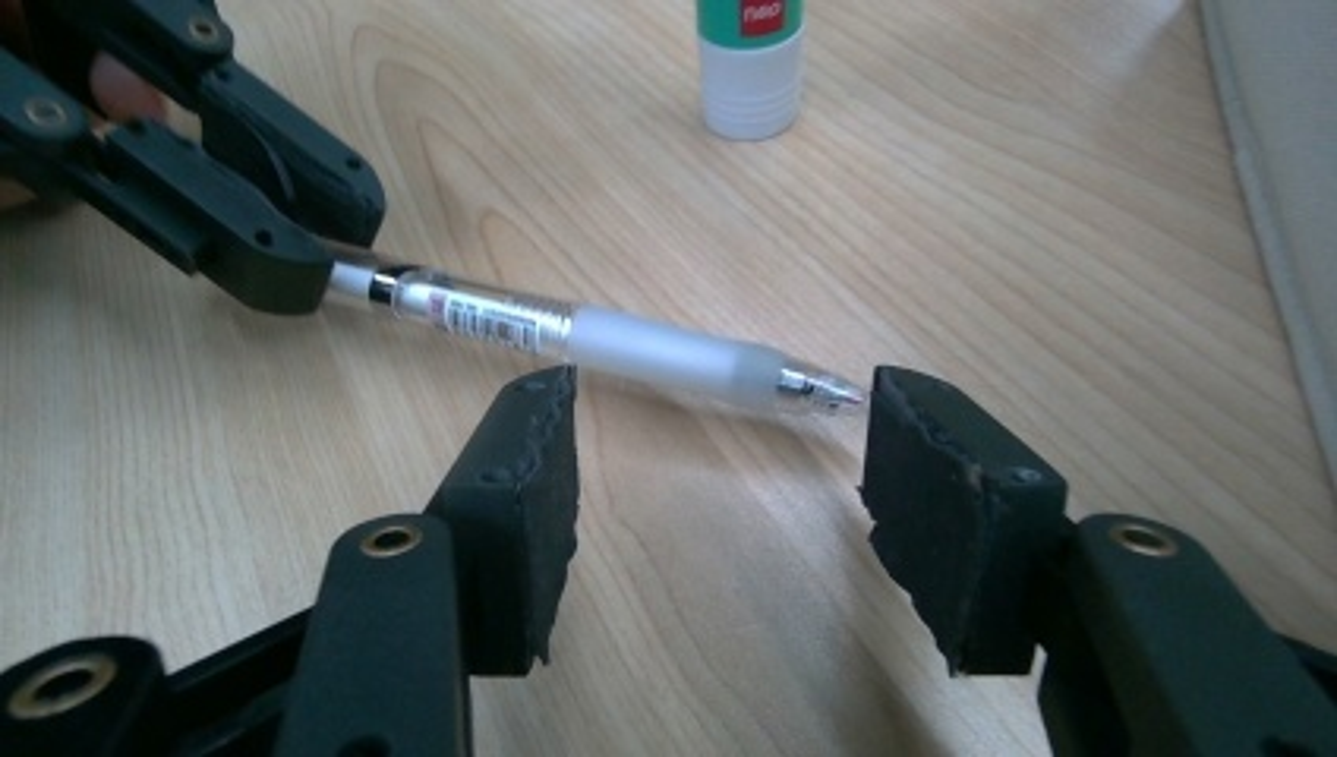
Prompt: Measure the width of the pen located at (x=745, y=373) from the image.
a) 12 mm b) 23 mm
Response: a) 12 mm

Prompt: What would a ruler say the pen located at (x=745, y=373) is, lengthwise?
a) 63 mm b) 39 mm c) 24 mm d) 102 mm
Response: d) 102 mm

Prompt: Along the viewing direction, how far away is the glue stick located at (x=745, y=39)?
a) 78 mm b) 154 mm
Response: b) 154 mm

